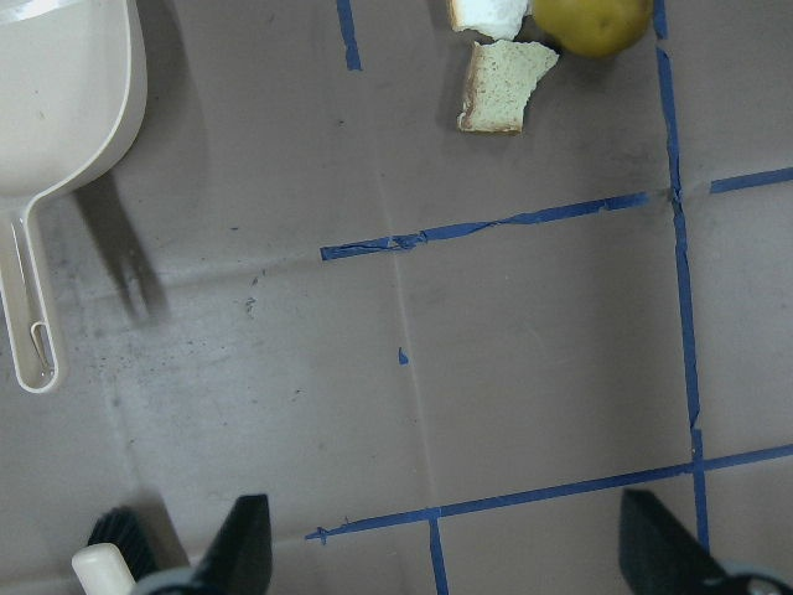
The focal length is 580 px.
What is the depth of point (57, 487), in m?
0.492
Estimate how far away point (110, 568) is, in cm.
44.5
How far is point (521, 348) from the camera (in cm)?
48.1
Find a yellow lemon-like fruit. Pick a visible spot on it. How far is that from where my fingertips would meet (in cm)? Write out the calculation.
Where the fingertips would meet: pixel (441, 505), depth ≈ 16.0 cm
Yellow lemon-like fruit: pixel (590, 27), depth ≈ 39.7 cm
Forward = object depth − fingertip depth = 39.7 − 16.0 = 23.7 cm
Right of the fingertips ≈ 12.0 cm
Down from the fingertips ≈ -24.4 cm
Straight-line distance = √(forward² + right² + down²) = √(23.7² + 12.0² + (-24.4)²) = 36.1 cm
